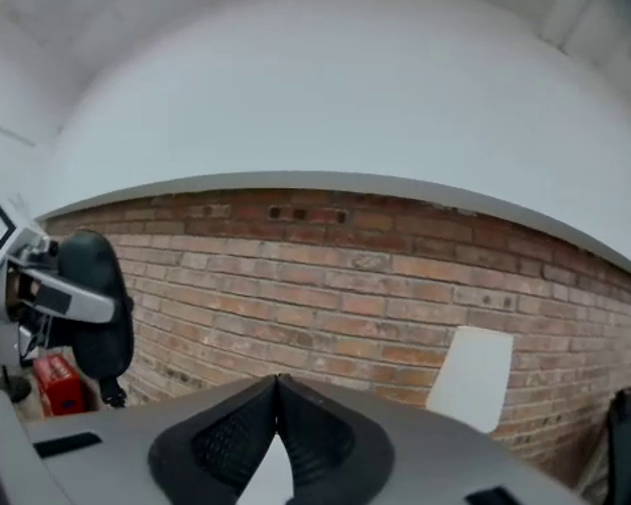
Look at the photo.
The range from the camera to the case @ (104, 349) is 11.0 cm.
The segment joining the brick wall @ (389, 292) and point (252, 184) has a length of 46.7 cm.
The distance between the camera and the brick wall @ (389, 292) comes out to 51.4 cm.
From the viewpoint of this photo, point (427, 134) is 43.3 cm away.
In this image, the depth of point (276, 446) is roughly 36.1 cm.
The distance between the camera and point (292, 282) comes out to 54.2 cm.
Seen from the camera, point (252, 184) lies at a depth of 53.1 cm.
